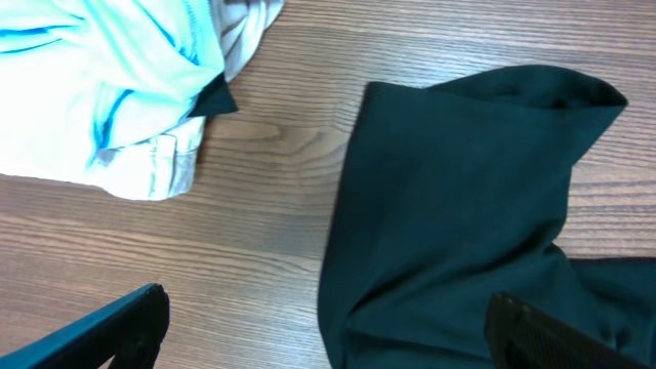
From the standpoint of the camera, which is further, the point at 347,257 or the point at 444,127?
the point at 347,257

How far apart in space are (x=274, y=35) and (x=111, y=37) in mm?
150

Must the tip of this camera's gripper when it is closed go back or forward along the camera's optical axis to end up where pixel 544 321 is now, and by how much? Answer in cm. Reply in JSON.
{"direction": "back", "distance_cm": 2.3}

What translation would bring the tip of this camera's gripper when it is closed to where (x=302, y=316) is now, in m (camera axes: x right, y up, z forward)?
(-0.026, -0.098, 0.239)

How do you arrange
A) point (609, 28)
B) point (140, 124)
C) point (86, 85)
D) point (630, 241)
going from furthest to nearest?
point (630, 241) → point (609, 28) → point (140, 124) → point (86, 85)

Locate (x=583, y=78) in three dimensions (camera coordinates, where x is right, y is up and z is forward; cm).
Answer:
(21.7, 9.1, 28.1)

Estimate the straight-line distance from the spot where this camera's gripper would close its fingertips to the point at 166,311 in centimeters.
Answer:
4.7

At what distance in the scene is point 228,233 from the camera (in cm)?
32.7

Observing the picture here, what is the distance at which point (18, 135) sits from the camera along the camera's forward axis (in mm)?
189

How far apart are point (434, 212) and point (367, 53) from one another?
0.506 feet

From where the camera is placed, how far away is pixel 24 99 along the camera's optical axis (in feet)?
0.597

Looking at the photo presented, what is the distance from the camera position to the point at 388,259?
31.1 cm

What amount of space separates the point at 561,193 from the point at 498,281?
0.096 m

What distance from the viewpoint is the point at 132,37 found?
6.84 inches

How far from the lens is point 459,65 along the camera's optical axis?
28.7 cm

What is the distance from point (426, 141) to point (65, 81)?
0.859 ft

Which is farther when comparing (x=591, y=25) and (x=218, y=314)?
(x=218, y=314)

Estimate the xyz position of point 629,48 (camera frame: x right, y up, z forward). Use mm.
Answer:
(250, 114, 275)

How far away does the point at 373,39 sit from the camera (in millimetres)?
290

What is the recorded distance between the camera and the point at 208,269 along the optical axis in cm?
33.4

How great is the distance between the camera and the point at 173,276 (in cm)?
33.9

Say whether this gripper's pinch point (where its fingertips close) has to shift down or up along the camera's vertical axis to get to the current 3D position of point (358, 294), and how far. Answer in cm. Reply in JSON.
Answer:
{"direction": "down", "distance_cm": 7.0}

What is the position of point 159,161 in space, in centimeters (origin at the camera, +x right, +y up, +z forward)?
(-12.8, 1.8, 25.1)

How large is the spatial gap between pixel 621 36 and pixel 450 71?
0.460 feet

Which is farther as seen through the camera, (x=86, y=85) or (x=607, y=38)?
(x=607, y=38)

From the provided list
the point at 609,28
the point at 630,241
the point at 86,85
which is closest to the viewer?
the point at 86,85

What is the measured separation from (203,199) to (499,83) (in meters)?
0.291
